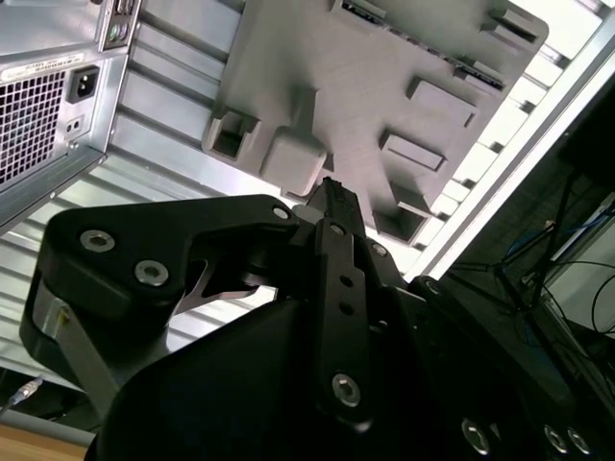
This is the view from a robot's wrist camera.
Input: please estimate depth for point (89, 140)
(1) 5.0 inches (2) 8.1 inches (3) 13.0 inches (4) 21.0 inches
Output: (3)
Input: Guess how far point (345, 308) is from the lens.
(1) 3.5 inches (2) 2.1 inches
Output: (1)
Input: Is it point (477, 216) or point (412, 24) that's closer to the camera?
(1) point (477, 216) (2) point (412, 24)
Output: (2)
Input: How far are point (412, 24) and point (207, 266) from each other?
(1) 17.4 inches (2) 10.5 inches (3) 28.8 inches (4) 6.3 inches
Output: (2)
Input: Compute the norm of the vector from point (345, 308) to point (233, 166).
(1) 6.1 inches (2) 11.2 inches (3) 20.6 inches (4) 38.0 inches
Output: (2)
